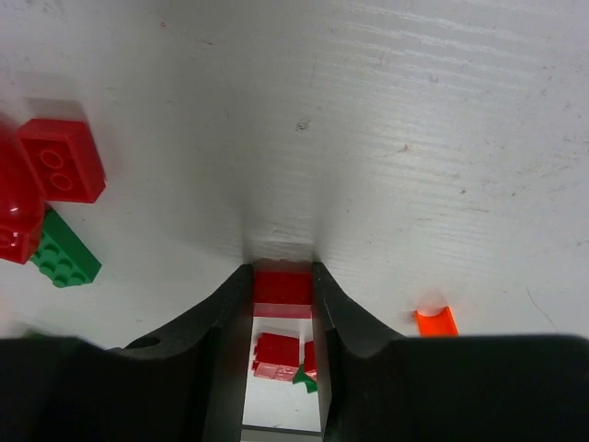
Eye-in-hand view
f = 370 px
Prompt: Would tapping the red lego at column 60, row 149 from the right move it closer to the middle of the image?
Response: no

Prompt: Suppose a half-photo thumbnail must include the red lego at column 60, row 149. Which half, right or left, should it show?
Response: left

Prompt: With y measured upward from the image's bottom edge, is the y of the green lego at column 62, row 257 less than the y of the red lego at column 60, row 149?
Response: yes

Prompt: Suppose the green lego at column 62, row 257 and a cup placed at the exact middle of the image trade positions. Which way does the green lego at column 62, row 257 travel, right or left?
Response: right

